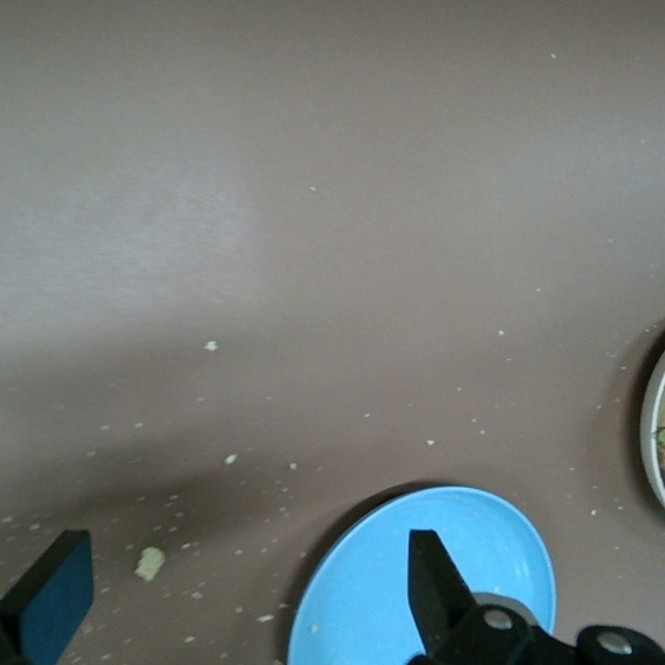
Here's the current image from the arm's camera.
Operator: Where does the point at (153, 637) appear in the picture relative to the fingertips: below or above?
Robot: below
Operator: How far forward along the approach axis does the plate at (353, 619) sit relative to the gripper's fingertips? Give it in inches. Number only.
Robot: 6.9
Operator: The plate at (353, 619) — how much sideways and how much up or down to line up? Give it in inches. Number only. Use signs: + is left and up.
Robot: (-2.2, -5.5)
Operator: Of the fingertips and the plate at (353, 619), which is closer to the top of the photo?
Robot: the fingertips
